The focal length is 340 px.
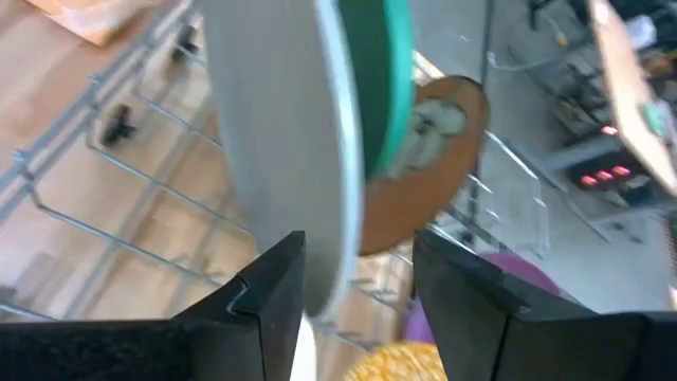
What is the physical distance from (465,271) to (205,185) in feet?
1.133

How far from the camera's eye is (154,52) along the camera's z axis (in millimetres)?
391

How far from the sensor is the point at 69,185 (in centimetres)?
30.7

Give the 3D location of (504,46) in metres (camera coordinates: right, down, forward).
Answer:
(1.510, -1.293, 3.109)

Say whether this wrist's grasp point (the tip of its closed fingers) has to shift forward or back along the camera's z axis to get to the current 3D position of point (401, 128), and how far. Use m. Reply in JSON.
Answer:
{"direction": "forward", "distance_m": 0.139}

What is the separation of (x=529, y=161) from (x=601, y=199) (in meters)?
1.162

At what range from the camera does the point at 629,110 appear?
215.1cm

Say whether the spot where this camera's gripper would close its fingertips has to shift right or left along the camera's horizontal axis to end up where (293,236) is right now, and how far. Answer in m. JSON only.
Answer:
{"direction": "left", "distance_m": 0.023}

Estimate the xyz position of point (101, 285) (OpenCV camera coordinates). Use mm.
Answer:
(-205, 84, 296)

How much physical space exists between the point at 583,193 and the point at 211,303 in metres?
3.712

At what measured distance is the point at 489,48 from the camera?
294.9 centimetres

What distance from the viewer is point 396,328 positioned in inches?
17.67

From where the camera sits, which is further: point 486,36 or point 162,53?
point 486,36

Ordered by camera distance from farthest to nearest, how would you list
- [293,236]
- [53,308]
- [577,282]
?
[577,282] > [53,308] > [293,236]

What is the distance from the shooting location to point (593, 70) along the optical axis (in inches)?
145.66

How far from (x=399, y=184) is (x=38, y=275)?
325 millimetres

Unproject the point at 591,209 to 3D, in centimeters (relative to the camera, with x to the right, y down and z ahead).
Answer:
(225.1, 18.1, 302.8)

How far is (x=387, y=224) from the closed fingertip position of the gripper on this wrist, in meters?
0.214

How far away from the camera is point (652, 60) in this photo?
2.958 meters

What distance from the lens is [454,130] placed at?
0.331 m

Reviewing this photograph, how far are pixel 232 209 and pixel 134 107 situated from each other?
0.478 feet

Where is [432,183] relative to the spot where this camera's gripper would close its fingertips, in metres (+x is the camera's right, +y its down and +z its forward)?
(0.075, -0.023, 0.204)

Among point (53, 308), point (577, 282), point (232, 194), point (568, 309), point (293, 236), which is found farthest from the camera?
point (577, 282)

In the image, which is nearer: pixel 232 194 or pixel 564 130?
pixel 232 194

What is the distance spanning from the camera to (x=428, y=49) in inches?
94.78

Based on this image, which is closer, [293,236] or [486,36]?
[293,236]

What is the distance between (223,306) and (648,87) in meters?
3.719
